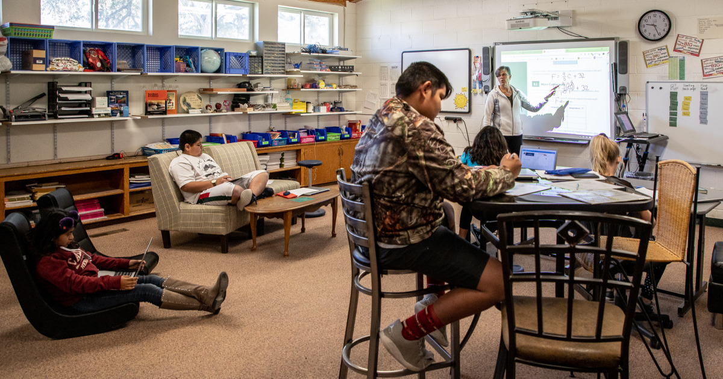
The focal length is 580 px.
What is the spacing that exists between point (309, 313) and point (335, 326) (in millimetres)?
255

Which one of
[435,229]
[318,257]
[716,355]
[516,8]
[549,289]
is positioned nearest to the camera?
[435,229]

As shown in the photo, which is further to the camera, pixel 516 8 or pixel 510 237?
pixel 516 8

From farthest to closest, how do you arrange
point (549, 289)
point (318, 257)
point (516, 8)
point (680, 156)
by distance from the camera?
point (516, 8)
point (680, 156)
point (318, 257)
point (549, 289)

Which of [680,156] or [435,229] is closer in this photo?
[435,229]

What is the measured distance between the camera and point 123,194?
216 inches

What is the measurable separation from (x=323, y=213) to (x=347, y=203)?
399cm

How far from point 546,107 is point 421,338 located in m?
5.01

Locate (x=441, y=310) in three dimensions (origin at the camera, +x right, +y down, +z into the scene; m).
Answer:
(0.26, 0.40, 1.91)

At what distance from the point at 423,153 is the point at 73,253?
2081 millimetres

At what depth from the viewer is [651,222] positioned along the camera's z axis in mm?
1551

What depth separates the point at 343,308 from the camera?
3459 mm

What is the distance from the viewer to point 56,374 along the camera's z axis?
104 inches

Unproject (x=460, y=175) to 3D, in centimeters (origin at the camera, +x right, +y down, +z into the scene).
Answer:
(31, -5, 184)

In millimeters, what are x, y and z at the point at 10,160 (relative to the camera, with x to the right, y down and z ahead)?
(-3153, -263, 5188)

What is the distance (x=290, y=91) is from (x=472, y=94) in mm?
2339

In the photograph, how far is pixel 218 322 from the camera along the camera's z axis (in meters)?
3.26

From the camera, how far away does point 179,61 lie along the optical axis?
20.2 feet

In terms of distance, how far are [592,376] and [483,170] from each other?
4.29ft

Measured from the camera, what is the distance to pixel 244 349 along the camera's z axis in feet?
9.53

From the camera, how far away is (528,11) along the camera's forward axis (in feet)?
19.9

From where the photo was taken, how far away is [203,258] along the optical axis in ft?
14.6

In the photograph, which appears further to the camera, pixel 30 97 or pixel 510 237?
pixel 30 97
